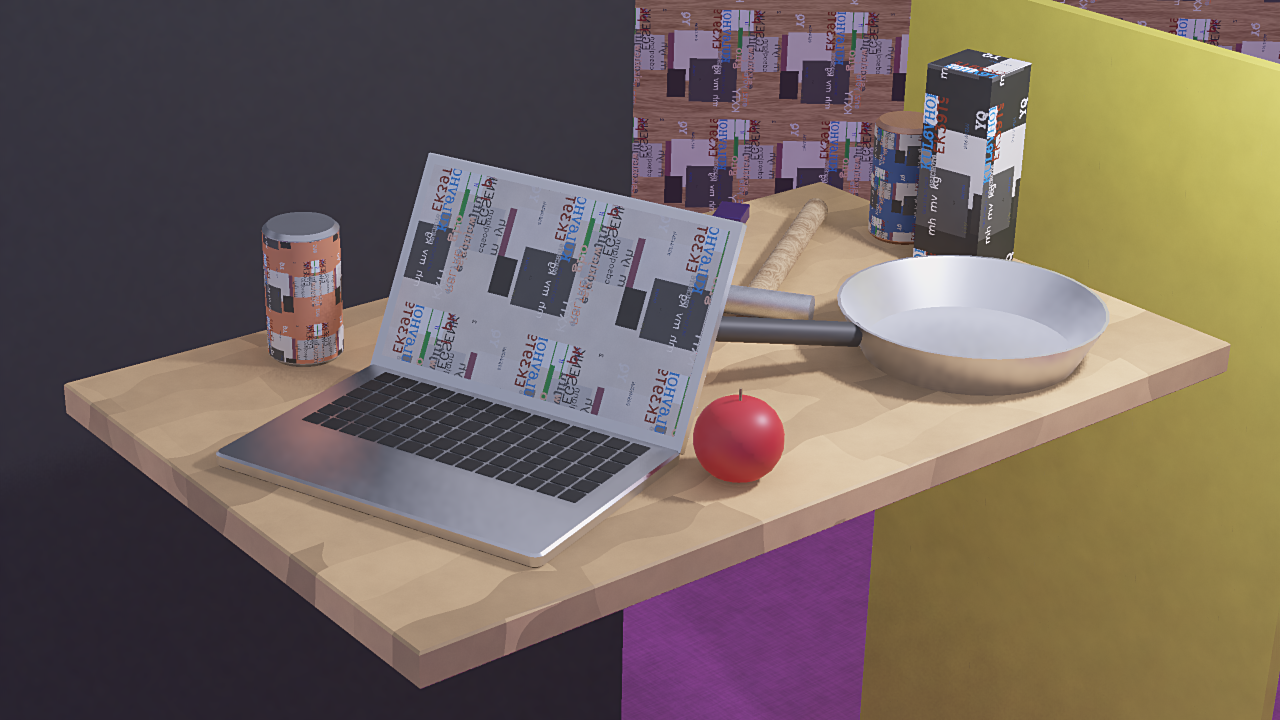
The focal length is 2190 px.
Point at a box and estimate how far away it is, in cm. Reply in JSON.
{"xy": [971, 155], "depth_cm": 206.4}
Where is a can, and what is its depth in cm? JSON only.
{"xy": [303, 288], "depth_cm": 186.2}
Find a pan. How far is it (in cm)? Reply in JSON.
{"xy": [952, 323], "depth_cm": 200.4}
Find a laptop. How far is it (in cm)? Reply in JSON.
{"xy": [516, 365], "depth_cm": 181.2}
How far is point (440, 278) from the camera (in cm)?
185.7
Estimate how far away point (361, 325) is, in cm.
198.2
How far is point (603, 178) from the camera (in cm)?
262.2
